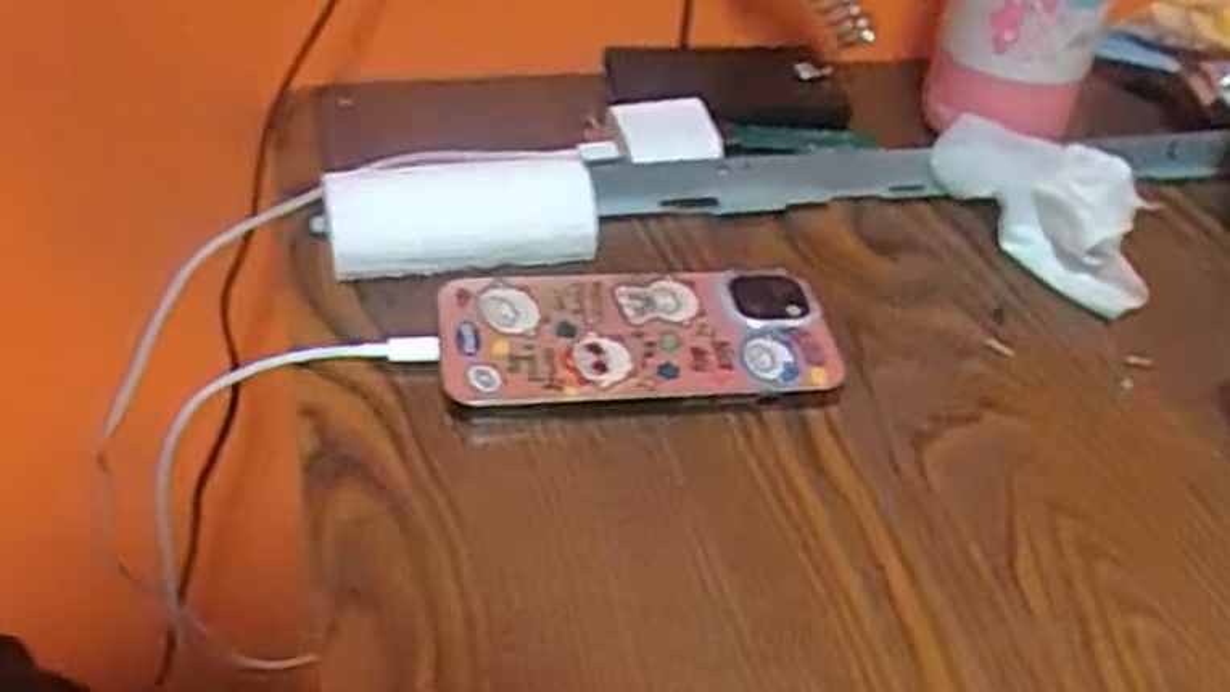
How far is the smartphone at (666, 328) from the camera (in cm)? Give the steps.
Edges: (440, 343), (830, 330)
Real span across the view ~ 14.2 cm
Apparent span = sqrt((830 - 440)**2 + (343 - 330)**2) = 390 px
Focal length ~ 1140 px
Depth = focal length * real span / apparent span = 1140 * 14.2 / 390 = 41.5 cm
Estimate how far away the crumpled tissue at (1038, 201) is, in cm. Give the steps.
Edges: (939, 135), (1149, 294)
Real span across the view ~ 11.0 cm
Apparent span = sqrt((1149 - 939)**2 + (294 - 135)**2) = 263 px
Depth = focal length * real span / apparent span = 1140 * 11.0 / 263 = 47.7 cm
